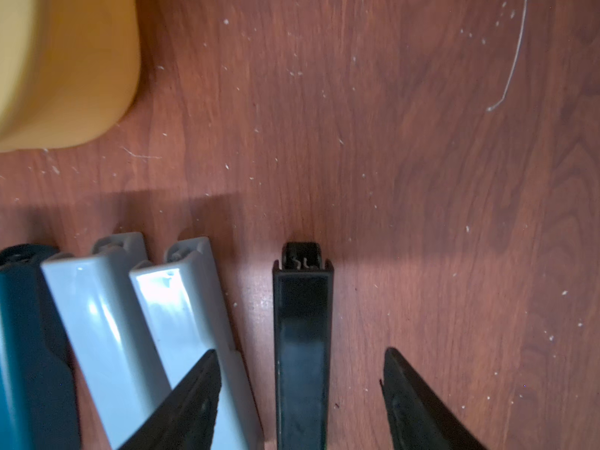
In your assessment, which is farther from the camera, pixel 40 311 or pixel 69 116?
pixel 40 311

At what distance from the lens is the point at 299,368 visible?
0.12 metres

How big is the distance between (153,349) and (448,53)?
199 millimetres

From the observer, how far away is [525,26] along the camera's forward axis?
0.12m

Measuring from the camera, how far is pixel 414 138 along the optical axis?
0.424 feet

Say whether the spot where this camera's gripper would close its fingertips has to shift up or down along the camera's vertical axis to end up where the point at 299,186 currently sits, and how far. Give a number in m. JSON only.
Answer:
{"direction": "up", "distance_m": 0.069}

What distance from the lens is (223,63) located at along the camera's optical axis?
12.0 cm

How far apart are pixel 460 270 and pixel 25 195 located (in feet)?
0.78

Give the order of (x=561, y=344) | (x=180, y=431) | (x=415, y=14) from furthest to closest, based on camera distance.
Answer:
1. (x=561, y=344)
2. (x=415, y=14)
3. (x=180, y=431)

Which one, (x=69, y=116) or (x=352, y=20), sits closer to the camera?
(x=69, y=116)

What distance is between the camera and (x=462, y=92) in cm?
12.5

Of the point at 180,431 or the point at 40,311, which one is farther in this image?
the point at 40,311

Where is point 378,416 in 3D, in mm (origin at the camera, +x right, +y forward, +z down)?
(52, 166, 118)

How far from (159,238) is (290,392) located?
101 mm

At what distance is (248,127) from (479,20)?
122mm

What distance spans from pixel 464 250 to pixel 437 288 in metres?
0.03

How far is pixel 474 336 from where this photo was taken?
0.15 meters

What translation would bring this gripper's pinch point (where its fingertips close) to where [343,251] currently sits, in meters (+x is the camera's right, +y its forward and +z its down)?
(0.022, 0.046, -0.036)

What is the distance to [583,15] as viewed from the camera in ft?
0.39

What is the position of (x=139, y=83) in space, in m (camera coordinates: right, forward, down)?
(-0.076, 0.121, -0.063)

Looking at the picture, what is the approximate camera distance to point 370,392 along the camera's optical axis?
0.16m

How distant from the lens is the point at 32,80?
6.4cm

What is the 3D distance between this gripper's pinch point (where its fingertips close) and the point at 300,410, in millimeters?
51

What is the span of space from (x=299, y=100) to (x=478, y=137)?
95 millimetres

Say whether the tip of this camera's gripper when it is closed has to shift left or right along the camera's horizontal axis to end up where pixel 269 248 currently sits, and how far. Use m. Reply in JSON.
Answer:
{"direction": "left", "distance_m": 0.020}

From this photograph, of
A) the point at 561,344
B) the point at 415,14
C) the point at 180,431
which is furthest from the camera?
the point at 561,344

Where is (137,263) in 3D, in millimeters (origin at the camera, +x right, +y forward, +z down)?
(-81, 128, 18)
